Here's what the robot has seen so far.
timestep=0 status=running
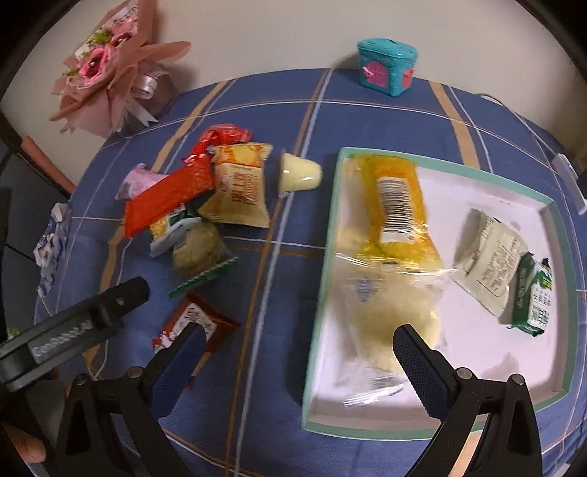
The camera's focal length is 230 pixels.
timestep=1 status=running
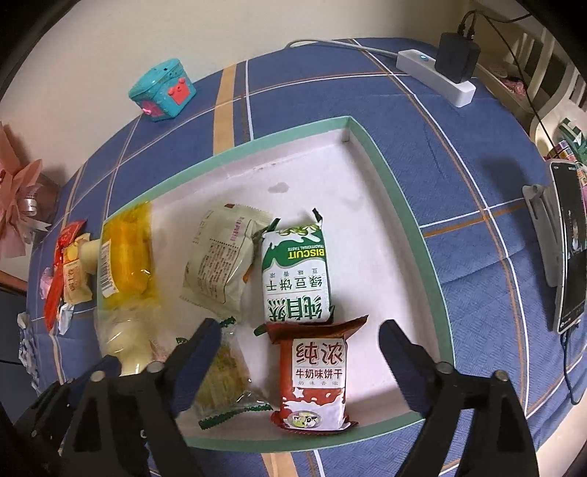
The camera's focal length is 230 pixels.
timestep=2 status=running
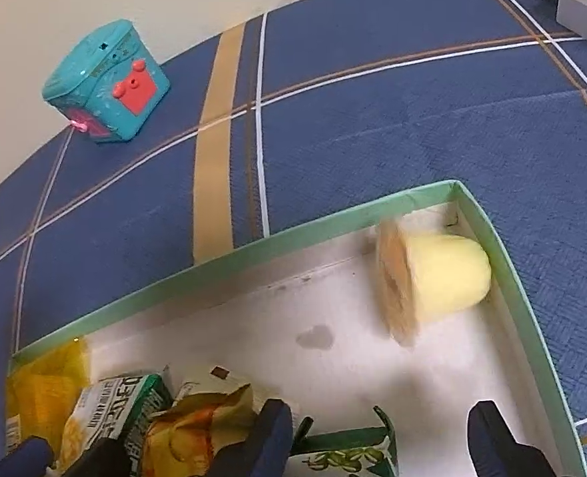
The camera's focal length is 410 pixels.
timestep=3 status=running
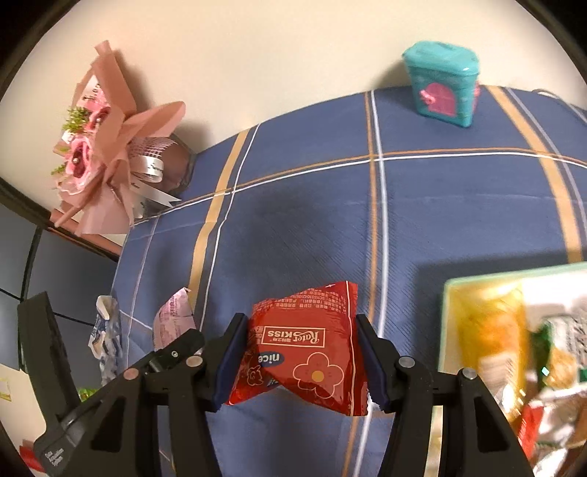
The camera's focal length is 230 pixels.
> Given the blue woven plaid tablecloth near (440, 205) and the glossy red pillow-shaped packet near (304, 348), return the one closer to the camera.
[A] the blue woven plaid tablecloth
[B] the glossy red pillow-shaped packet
[B]
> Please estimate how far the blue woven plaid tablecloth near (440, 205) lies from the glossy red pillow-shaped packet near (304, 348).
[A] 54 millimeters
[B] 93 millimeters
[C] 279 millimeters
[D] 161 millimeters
[D]
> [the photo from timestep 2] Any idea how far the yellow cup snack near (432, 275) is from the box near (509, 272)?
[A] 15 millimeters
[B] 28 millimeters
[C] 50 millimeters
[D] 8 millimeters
[B]
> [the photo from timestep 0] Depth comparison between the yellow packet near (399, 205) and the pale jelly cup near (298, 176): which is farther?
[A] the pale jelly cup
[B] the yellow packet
[A]
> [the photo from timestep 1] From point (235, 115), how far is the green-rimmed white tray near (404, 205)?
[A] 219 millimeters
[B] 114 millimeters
[A]
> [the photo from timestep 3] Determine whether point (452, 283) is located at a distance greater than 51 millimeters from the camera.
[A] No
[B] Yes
[B]
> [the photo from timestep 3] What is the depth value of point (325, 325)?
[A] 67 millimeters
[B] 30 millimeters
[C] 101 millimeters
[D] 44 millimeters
[C]
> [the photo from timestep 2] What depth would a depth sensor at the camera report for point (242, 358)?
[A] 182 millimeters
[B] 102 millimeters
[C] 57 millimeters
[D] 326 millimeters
[A]
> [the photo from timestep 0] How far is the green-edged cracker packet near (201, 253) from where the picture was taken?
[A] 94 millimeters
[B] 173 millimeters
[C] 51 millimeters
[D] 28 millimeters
[B]
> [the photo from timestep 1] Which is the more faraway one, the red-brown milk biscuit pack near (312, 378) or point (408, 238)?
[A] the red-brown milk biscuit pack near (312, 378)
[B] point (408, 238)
[B]
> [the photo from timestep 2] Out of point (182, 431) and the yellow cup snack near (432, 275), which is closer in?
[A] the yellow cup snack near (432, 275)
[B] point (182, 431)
[B]
